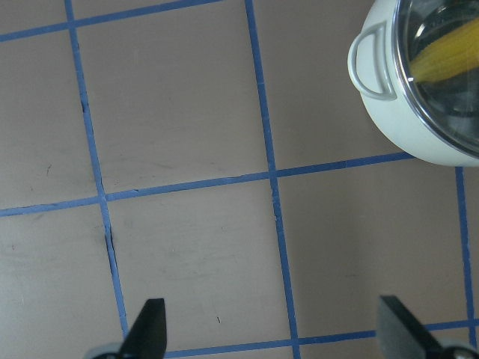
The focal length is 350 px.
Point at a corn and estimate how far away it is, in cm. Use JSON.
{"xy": [453, 55], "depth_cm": 35.4}
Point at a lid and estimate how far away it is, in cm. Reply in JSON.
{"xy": [435, 31], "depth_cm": 38.0}
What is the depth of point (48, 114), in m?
0.475
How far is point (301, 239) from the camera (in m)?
0.469
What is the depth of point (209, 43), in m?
0.453
